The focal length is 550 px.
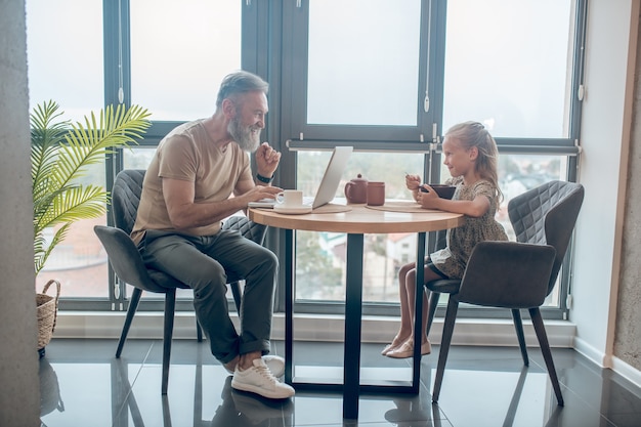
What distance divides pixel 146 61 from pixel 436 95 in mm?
1535

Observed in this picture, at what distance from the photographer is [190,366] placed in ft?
8.30

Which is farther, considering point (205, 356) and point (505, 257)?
point (205, 356)

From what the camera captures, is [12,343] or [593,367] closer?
[12,343]

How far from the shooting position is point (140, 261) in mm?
2184

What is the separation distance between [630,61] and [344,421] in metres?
2.04

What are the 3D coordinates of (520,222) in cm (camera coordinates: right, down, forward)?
(91, 4, 249)

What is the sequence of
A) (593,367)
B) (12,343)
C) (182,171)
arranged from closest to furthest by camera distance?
1. (12,343)
2. (182,171)
3. (593,367)

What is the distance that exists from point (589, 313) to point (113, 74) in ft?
8.99

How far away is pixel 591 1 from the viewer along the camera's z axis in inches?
111

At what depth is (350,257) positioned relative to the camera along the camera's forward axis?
1919mm

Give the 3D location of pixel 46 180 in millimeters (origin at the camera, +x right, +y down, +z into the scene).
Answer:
(-1253, -150, 2512)

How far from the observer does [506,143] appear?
9.59 ft

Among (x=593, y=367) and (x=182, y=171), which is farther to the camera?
(x=593, y=367)

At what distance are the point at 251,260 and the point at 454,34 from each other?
161 cm

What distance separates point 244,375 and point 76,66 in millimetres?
1832

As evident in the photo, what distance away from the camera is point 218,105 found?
239cm

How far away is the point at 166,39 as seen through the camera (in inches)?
113

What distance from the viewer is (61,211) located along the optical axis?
2566 mm

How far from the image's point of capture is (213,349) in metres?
2.21

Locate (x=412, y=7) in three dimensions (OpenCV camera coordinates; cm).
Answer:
(48, -107, 285)

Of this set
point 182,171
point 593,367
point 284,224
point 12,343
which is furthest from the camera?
point 593,367

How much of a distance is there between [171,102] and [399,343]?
5.60 feet
